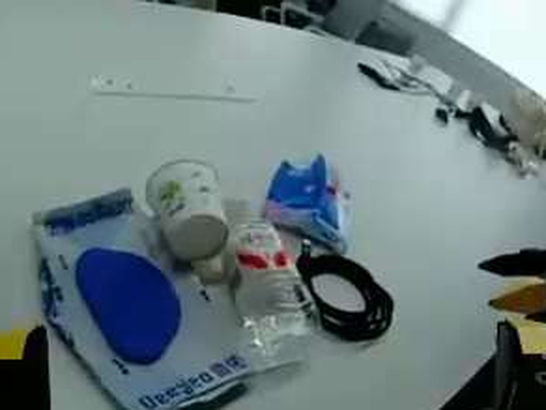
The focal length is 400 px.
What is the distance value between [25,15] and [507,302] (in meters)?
0.965

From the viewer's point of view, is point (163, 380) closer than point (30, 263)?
Yes

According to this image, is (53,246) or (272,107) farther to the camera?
(272,107)

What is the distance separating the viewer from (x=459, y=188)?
0.763m

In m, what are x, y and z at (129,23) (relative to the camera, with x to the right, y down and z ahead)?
(-0.338, -0.422, 0.820)

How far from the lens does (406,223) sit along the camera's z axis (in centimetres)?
57.4

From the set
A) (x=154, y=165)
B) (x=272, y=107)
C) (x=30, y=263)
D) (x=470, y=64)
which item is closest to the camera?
(x=30, y=263)

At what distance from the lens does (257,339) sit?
31.7 centimetres

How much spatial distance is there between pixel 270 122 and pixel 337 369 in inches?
17.42

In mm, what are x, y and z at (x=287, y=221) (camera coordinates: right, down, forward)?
(16, 20, 457)

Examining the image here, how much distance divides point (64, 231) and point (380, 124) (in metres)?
0.729

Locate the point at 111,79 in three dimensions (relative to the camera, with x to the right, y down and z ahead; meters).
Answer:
(-0.264, -0.200, 0.585)

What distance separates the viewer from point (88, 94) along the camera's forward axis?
0.526m

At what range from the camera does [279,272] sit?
33.3 centimetres

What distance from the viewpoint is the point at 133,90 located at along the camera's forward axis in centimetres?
58.3

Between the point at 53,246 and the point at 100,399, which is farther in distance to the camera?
the point at 53,246

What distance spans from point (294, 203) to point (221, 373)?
0.807 ft

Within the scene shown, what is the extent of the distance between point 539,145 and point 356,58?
2.827 feet

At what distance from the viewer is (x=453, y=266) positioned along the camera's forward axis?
53.3 centimetres

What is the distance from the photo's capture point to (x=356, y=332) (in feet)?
1.198

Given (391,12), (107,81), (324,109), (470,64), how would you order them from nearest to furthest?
1. (107,81)
2. (324,109)
3. (470,64)
4. (391,12)

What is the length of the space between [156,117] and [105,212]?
23.9cm

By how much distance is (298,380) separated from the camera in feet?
1.030
